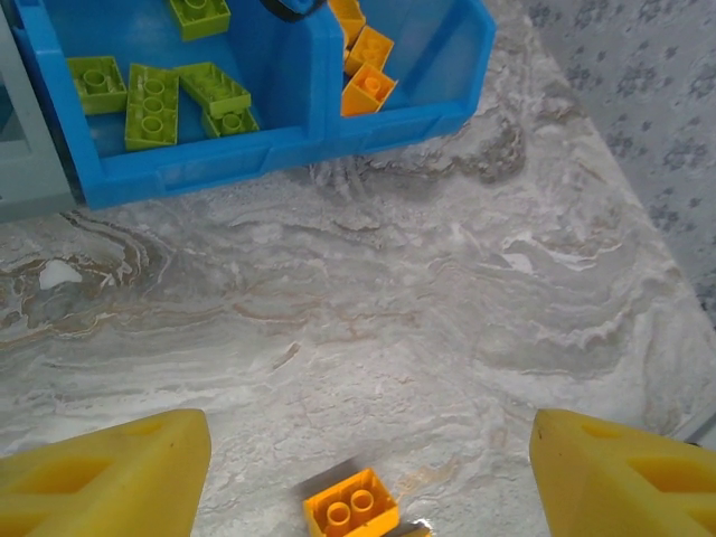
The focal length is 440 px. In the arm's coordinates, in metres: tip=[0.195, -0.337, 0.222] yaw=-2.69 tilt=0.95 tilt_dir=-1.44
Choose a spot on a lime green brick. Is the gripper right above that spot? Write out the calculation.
Lime green brick: at (199, 19)
Going straight down, the gripper lands at: (235, 459)
Offset right in the picture ≈ -0.071 m
Offset up in the picture ≈ 0.318 m
Picture right, in the arm's axes = (cos(yaw), sin(yaw)) = (cos(-2.69), sin(-2.69)) = (-0.900, -0.436)
Picture up, in the arm's axes = (-sin(yaw), cos(yaw)) = (0.436, -0.900)
Move = offset right × picture right + offset up × picture up = -0.071 × (-0.900, -0.436) + 0.318 × (0.436, -0.900) = (0.203, -0.255) m
New position = tip + move = (0.195, -0.337) + (0.203, -0.255) = (0.398, -0.592) m
Length of the move = √(0.203² + (-0.255)²) = 0.326 m
Lined up (within 0.02 m)? 0.326 ≥ 0.02, so no
